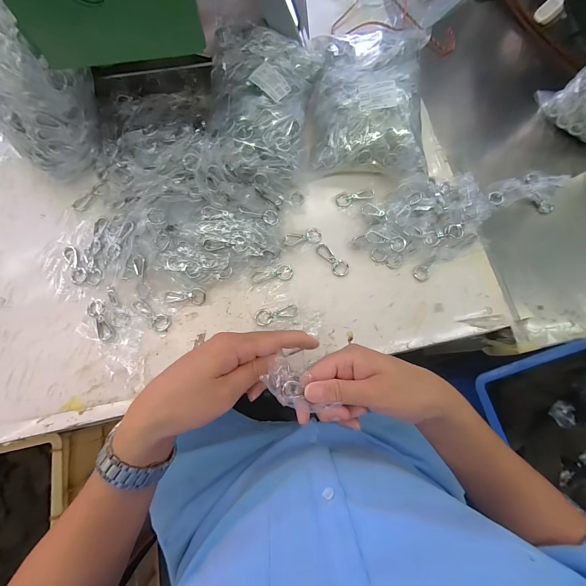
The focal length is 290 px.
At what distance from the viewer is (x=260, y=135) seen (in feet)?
1.247

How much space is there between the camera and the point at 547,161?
53.5cm

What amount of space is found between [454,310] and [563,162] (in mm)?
389

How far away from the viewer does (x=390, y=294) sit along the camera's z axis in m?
0.411

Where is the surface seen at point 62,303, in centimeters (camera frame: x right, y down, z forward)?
(-30.4, 1.4, 38.0)

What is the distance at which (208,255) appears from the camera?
37.9 centimetres

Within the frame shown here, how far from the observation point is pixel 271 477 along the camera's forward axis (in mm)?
309

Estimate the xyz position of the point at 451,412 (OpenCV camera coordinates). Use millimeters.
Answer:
(146, 111, 266)

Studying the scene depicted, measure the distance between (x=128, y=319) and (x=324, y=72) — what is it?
45.2cm

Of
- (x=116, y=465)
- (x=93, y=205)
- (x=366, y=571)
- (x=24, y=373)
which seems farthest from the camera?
(x=93, y=205)

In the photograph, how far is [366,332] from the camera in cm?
39.2

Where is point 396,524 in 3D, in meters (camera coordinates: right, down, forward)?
(0.085, 0.189, 0.235)

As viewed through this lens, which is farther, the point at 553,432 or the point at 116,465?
the point at 553,432

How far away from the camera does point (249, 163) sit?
393mm

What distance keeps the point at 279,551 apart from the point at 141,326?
0.283 m

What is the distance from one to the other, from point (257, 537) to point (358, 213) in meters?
0.395

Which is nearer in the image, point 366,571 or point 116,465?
point 366,571

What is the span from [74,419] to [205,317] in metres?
0.191

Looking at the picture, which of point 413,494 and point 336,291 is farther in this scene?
point 336,291

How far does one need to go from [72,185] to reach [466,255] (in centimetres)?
58.7

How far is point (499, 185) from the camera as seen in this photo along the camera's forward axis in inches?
17.96

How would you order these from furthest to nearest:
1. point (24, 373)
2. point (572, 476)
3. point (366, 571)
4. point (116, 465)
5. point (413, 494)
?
1. point (572, 476)
2. point (24, 373)
3. point (413, 494)
4. point (116, 465)
5. point (366, 571)

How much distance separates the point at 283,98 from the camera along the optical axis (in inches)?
15.59
